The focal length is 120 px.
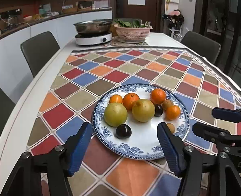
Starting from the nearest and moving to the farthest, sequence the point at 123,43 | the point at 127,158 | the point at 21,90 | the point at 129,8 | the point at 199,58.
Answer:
the point at 127,158 → the point at 199,58 → the point at 123,43 → the point at 21,90 → the point at 129,8

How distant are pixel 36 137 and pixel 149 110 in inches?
10.25

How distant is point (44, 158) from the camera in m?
0.071

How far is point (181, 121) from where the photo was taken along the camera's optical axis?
247 millimetres

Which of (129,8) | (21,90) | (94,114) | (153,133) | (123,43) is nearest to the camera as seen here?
(153,133)

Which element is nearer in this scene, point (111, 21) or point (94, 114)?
point (94, 114)

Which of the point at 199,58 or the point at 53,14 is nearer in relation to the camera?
the point at 199,58

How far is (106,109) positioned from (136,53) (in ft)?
1.385

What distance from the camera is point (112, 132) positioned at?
237mm

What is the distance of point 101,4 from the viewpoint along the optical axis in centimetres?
158.0

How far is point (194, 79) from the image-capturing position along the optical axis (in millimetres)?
398

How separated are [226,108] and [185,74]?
210mm

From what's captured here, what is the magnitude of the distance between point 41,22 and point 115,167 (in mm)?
1656

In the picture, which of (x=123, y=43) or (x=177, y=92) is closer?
(x=177, y=92)

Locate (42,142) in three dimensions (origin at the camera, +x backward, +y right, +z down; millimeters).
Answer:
(-221, -170, 97)

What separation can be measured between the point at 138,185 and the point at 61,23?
2050 mm

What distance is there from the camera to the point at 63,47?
0.731 m

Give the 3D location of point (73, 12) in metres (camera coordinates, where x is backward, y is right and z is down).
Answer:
(-1.492, -0.753, -1.318)

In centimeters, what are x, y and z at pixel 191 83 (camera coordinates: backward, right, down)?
(-38.0, 24.4, -4.9)

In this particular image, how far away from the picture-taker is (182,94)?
333 millimetres

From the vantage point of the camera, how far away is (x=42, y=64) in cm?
67.1

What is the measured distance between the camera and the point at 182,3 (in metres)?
1.498

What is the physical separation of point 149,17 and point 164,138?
98.33 inches
